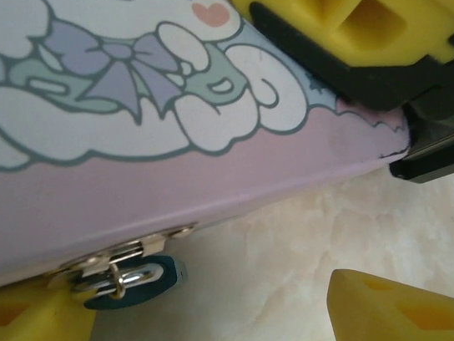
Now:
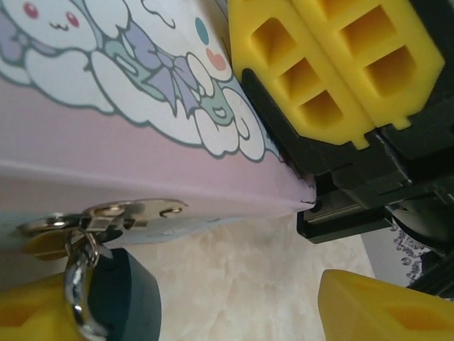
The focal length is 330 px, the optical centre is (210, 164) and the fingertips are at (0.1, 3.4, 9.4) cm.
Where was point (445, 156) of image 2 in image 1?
out of view
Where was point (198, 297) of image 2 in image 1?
[294, 243]
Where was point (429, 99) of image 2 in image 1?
out of view
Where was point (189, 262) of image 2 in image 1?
[278, 209]
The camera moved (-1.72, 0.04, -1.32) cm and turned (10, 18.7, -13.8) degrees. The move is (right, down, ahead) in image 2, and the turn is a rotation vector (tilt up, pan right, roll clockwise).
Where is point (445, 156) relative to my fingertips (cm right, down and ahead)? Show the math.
In image 1: out of view, so can't triangulate
Estimated depth ≈ 8.9 cm
Right of the camera = (x − centre x) × depth / focal length = (445 − 210) × 8.9 / 330 = 6.3 cm
Down from the camera = (y − centre y) × depth / focal length = (156 − 164) × 8.9 / 330 = -0.2 cm
From the fingertips = (right, down, depth) − fingertips = (6.3, -0.2, 8.9) − (0.1, 3.4, 9.4) = (6.2, -3.6, -0.5) cm
Between the fingers? no
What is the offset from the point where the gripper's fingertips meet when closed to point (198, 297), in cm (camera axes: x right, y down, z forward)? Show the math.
In image 1: (294, 243)
Lens distortion: small
With the camera's turn undone = (294, 243) rotated by (-10, -18.7, 13.8) degrees = (158, 311)
Parallax in x = 158 − 198 = -40 px
Pixels from centre = 158 − 210 = -52 px
Depth = (focal length × move right − pixels from centre × move ahead) / parallax = (330 × (-1.72) − (-52) × (-1.32)) / (-40) = (-567.6 − 68.64) / (-40) = -636.24 / (-40) = 15.9 cm
Right of the camera = (x − centre x) × depth / focal length = (198 − 210) × 15.9 / 330 = -0.6 cm
Down from the camera = (y − centre y) × depth / focal length = (297 − 164) × 15.9 / 330 = 6.4 cm
From the fingertips = (right, down, depth) − fingertips = (-0.6, 6.4, 15.9) − (0.1, 3.4, 9.4) = (-0.7, 3.0, 6.5) cm
Between the fingers? no
